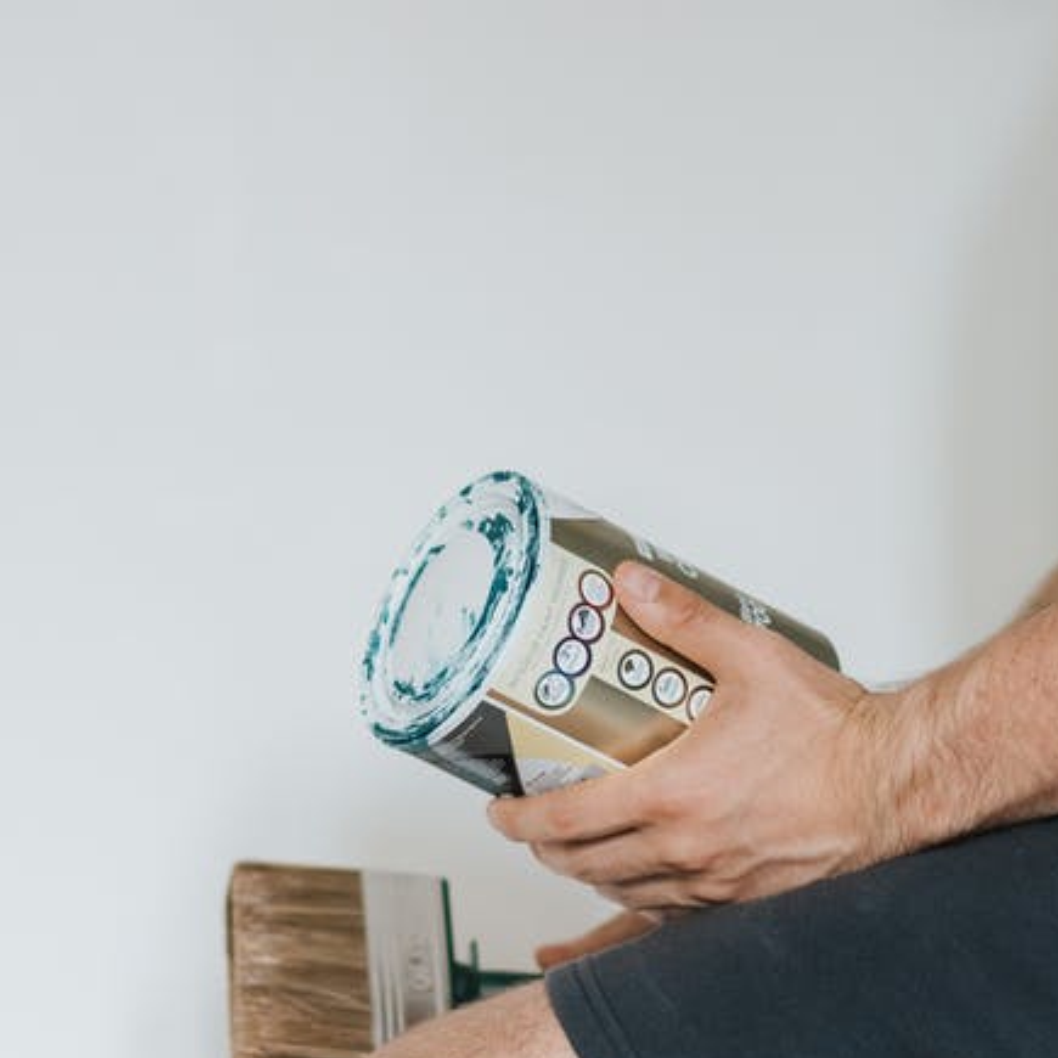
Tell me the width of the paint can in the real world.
Around 0.10 m.
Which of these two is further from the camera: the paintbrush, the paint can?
The paintbrush.
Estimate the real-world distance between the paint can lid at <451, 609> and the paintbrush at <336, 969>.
Around 0.22 m.
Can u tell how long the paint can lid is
Around 0.10 m.
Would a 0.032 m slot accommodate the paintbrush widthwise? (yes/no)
No.
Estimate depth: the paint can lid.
Around 1.29 m.
